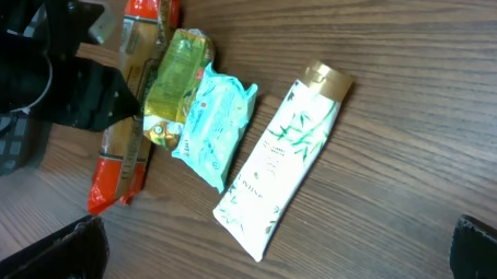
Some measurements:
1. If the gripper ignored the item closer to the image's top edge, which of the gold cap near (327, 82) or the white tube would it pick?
the white tube
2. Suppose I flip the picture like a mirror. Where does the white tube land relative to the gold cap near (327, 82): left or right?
right
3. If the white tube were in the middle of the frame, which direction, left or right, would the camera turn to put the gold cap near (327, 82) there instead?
right
